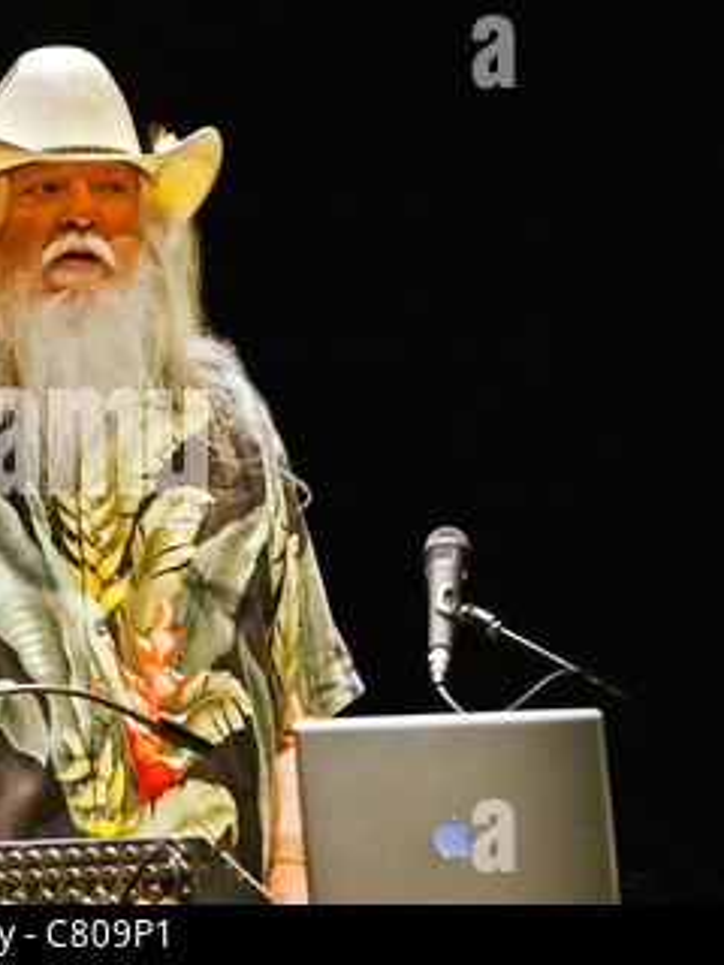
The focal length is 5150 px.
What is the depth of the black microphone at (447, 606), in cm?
628.2
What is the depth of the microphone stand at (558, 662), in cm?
624.4
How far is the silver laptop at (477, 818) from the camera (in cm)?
586.4
